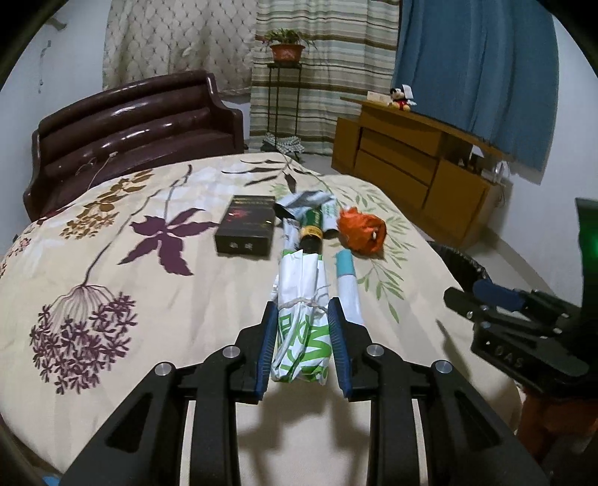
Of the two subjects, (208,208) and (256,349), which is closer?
(256,349)

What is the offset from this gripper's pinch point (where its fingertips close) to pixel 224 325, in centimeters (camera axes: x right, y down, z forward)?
(-6.1, 2.2, 3.4)

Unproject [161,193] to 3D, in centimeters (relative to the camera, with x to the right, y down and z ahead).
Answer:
(-22.6, -9.2, 31.0)

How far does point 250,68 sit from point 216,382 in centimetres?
258.4

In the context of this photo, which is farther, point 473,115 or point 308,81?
point 308,81

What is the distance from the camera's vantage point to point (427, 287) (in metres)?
0.21

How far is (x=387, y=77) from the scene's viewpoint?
5.189 feet

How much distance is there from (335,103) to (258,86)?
31.23 inches

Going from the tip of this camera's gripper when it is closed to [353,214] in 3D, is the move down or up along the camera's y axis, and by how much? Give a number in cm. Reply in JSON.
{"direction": "up", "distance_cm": 7.5}

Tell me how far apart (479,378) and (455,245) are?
4.199 feet

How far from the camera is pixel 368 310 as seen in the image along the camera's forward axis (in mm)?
186

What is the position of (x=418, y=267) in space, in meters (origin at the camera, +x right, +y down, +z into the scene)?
(0.127, 0.017, 0.228)

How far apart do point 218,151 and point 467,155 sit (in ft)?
6.00

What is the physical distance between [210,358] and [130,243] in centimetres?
23.5

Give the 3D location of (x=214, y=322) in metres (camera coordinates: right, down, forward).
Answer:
(-0.069, 0.056, 0.165)

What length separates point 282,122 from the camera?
1.94 metres

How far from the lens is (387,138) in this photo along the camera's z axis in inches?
52.65

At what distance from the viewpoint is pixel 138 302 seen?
0.541ft

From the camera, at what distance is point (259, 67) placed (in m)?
1.71

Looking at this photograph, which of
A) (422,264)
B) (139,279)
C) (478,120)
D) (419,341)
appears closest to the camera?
(419,341)

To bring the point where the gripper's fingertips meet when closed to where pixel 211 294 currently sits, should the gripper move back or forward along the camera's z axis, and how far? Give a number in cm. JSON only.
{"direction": "forward", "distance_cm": 5.6}

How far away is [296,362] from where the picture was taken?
0.10m

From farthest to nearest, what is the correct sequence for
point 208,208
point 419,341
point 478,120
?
point 478,120 > point 208,208 > point 419,341

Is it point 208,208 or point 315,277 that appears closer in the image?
point 315,277

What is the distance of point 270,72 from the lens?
159.9 centimetres

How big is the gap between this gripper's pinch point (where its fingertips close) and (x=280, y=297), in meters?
0.02

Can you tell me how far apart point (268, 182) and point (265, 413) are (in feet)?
1.06
